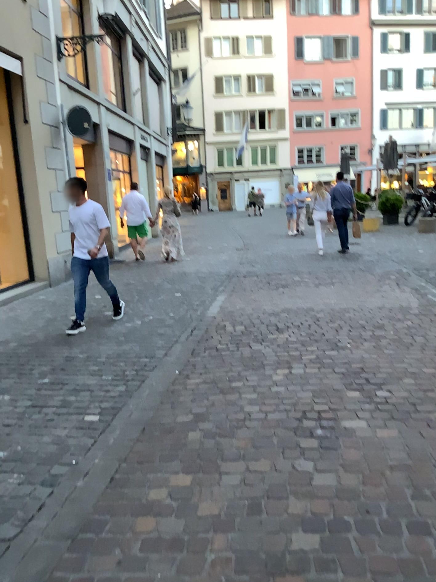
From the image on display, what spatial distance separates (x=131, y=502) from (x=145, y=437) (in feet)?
2.17

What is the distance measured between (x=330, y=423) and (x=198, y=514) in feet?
3.38

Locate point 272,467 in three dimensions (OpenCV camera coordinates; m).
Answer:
(0.26, 0.86, 2.41)

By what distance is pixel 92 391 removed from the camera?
11.9 ft

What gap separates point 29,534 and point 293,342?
279cm

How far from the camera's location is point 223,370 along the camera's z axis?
3.85 meters

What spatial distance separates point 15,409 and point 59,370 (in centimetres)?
74

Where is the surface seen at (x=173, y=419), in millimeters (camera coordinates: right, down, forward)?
(-282, 803, 3100)

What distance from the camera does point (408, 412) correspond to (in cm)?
291

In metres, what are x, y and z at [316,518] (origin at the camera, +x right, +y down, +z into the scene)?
(0.40, 0.92, 2.01)

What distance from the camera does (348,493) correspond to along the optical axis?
7.09 feet

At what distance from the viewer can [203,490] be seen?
2272 millimetres

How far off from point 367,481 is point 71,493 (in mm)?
1379

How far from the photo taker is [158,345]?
465 cm

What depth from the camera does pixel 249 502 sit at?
215 cm

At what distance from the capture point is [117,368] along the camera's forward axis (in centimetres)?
408

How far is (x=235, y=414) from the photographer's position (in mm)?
3054

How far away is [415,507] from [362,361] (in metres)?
1.84
